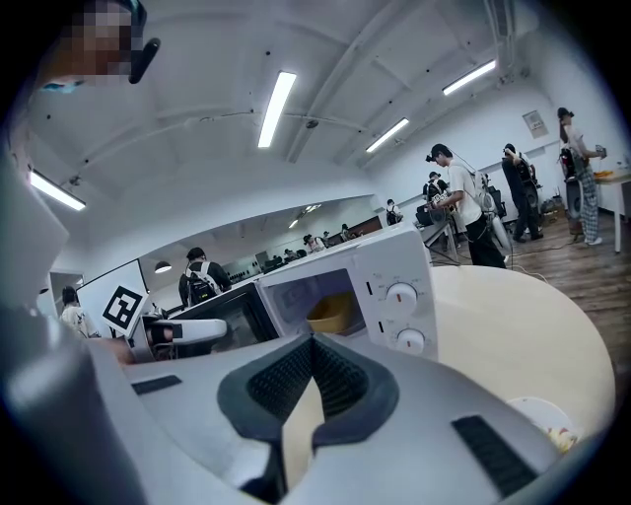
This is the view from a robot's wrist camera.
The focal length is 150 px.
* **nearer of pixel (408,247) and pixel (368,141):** pixel (408,247)
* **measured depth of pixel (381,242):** 17.7 centimetres
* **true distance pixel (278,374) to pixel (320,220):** 504.4 centimetres
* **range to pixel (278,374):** 6.8 centimetres
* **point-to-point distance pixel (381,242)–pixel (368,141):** 457.5 centimetres
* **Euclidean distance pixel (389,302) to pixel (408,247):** 7.4 centimetres
